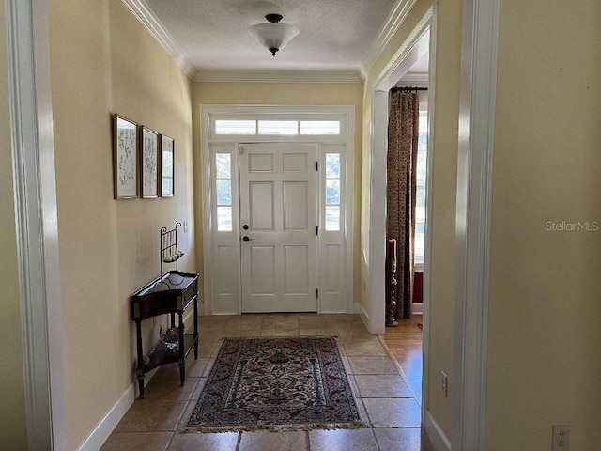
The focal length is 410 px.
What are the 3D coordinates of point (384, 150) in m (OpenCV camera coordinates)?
(0.83, -0.74, 4.05)

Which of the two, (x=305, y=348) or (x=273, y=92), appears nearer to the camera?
(x=305, y=348)

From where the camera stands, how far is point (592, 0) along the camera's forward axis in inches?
59.1

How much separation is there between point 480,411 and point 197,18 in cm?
316

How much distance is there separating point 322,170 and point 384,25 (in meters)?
1.82

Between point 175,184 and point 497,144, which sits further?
point 175,184

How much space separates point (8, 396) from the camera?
1446mm

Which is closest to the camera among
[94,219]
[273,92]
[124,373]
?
[94,219]

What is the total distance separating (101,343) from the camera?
2.36m

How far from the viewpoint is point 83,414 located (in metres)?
2.13

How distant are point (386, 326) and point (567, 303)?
3.01 metres

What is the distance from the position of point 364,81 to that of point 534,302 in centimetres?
354

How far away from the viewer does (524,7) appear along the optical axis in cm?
150

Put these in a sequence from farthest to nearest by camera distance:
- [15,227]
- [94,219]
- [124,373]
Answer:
1. [124,373]
2. [94,219]
3. [15,227]

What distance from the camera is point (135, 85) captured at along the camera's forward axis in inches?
114

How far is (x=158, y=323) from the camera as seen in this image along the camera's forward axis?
133 inches

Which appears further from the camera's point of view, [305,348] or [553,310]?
[305,348]

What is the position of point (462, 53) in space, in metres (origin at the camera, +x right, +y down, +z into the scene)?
(0.64, -0.68, 1.62)

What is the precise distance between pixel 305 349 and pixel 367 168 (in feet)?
6.41

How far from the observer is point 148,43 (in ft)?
10.6

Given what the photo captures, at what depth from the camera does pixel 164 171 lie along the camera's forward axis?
3516 millimetres

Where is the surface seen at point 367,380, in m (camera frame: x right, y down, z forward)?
(0.52, 1.19, 3.16)

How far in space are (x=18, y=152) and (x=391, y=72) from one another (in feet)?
9.28
